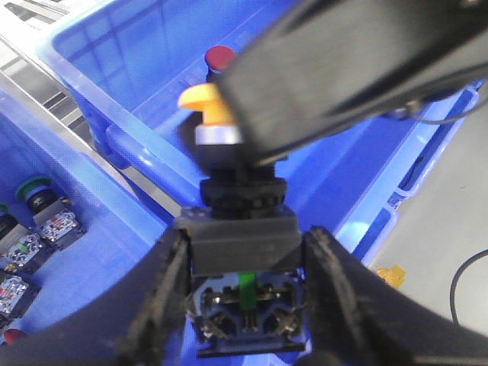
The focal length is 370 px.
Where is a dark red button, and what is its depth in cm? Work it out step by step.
Position in the image: (219, 56)
Endpoints: (208, 67), (228, 47)
Size in pixels = √((228 - 208)² + (67 - 47)²) = 28 px
Real size ≈ 3.7 cm
Distance from the camera = focal length · real size / size in pixels = 370 · 3.7 / 28 = 48.9 cm
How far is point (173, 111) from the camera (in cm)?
50.2
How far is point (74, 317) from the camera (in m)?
0.072
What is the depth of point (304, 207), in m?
0.449
